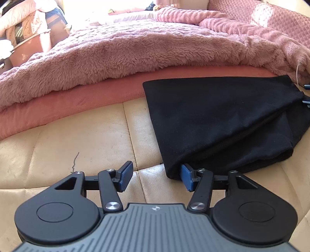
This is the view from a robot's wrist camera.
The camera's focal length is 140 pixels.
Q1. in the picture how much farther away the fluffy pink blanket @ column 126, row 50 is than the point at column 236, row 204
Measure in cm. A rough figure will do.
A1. 22

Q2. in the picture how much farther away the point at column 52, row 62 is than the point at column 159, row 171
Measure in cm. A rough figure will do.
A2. 7

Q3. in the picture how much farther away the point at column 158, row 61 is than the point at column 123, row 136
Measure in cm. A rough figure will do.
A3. 8

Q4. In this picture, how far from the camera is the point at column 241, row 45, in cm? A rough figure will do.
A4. 34

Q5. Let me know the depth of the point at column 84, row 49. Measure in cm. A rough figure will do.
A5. 25

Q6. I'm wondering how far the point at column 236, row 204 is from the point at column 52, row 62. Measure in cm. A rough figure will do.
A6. 38

